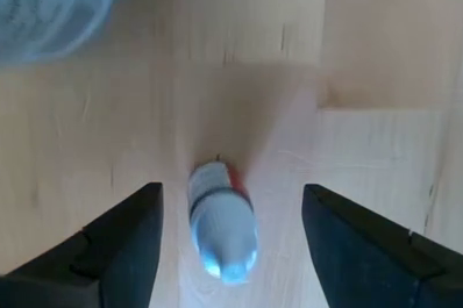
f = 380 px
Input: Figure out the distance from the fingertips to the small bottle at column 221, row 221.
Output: 0.012 metres
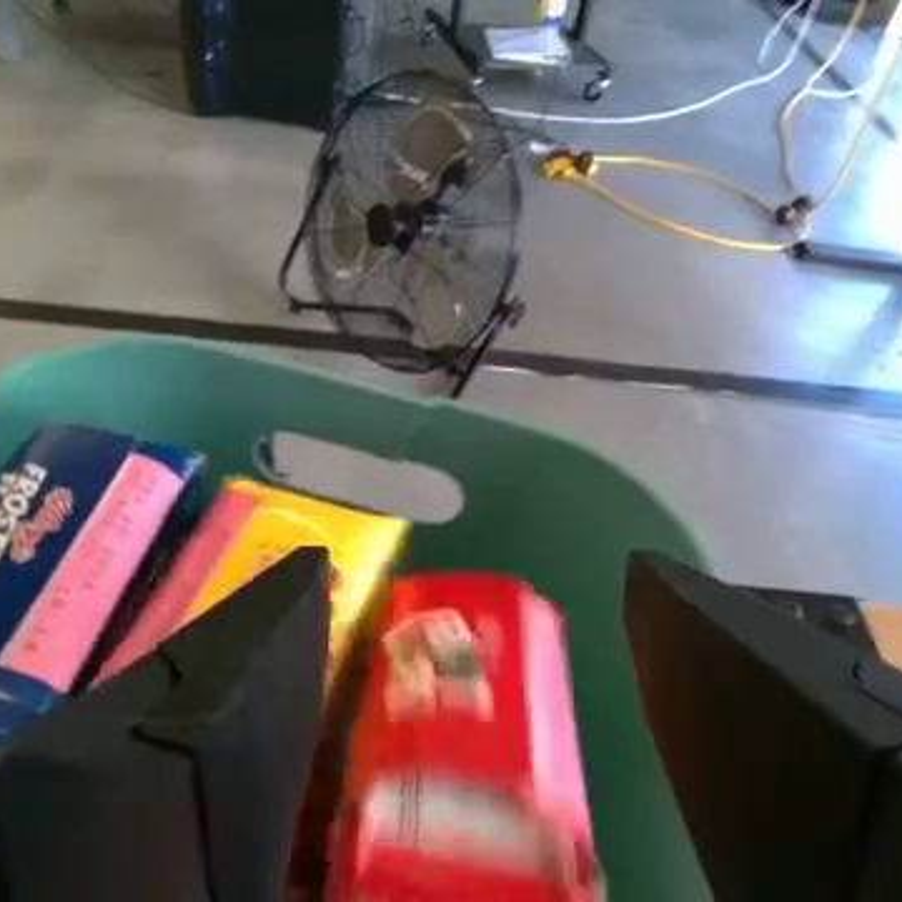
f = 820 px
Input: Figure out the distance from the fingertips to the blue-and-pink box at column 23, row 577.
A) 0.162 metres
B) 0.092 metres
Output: B)
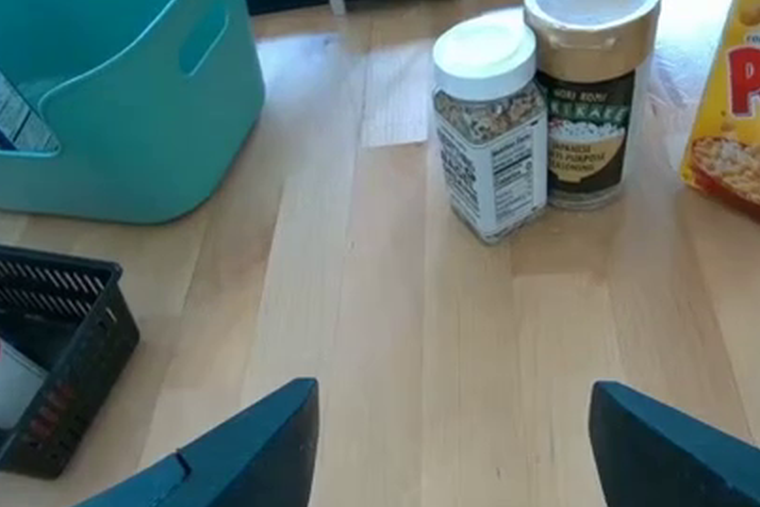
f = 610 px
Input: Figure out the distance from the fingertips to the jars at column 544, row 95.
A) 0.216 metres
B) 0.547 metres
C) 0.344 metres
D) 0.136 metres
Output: A)
